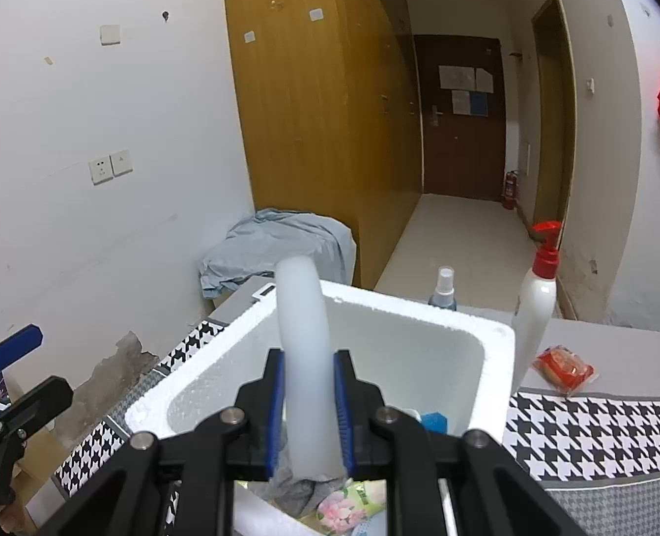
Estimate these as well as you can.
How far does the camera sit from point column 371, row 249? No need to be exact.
170 centimeters
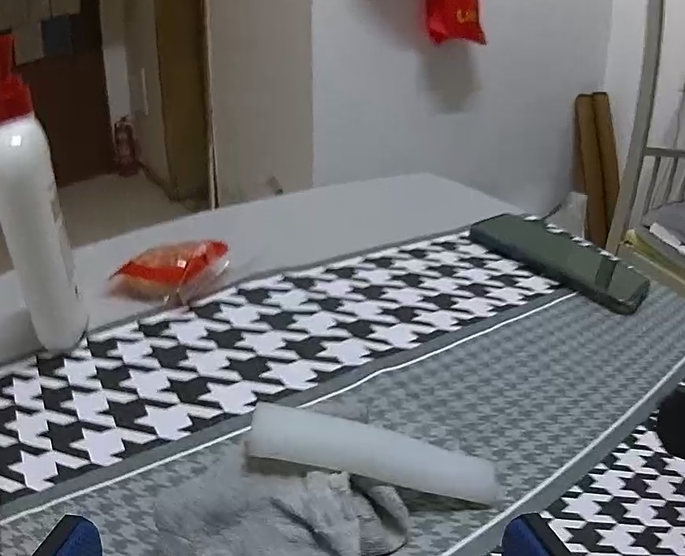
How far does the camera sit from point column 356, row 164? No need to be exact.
147 centimeters
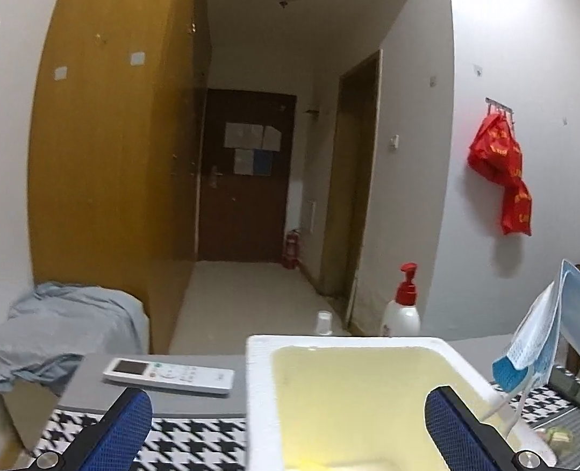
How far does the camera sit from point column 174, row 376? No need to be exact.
41 centimeters
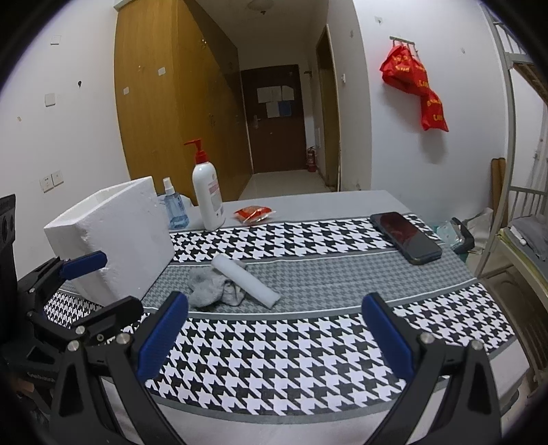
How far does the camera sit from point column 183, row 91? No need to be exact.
121 centimeters
